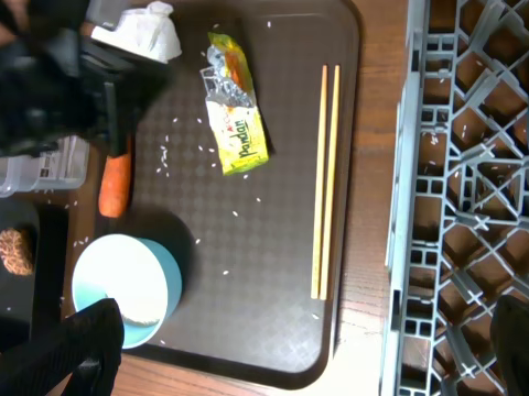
lateral gap from the fingertips to the carrot @ (x=112, y=202): 22 cm left.
lateral and vertical end effector move to the snack wrapper @ (x=230, y=99): 9 cm left and 1 cm up.
lens-to-snack wrapper @ (x=230, y=99) distance: 38 cm.
depth of the carrot @ (x=112, y=202): 40 cm.
